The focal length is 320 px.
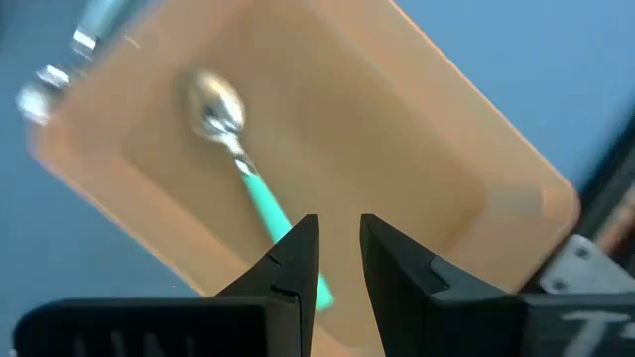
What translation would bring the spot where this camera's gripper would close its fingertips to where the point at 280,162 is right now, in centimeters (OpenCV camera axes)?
(-3.8, -3.1, 13.0)

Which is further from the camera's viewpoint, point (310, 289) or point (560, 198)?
point (560, 198)

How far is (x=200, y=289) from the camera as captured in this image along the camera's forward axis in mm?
237

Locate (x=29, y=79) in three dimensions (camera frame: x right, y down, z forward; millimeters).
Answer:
(-200, -69, 223)

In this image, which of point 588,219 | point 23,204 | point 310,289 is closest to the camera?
point 310,289

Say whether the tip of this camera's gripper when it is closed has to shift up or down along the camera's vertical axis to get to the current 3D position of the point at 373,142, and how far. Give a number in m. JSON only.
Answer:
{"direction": "up", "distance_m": 0.046}

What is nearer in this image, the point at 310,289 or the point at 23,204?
the point at 310,289

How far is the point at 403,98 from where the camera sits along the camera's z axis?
0.246 metres

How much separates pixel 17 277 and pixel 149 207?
102 mm

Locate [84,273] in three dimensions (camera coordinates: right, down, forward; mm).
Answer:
(-166, 67, 229)

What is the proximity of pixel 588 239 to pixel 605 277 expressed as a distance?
0.030 metres

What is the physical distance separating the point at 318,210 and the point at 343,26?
0.456ft

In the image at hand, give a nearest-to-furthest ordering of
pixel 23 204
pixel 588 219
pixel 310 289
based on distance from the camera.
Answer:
pixel 310 289, pixel 23 204, pixel 588 219

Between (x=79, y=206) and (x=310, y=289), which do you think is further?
(x=79, y=206)

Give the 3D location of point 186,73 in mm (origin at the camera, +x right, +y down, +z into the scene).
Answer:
(-95, -76, 232)

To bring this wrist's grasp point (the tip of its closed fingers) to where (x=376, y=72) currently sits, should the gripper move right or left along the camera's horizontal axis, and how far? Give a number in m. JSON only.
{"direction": "right", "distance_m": 0.034}

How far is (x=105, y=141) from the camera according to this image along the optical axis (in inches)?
8.98

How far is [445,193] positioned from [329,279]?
0.111 metres

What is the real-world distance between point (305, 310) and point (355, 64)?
210 mm

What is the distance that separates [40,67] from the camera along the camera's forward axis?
0.223 m

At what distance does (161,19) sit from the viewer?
23.0 centimetres

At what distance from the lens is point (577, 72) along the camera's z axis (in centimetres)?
26.3

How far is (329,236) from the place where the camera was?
244 mm

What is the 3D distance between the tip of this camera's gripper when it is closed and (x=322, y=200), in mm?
134

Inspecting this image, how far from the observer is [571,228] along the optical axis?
255mm

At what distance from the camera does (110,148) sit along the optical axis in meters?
0.229

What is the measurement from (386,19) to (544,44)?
0.132m
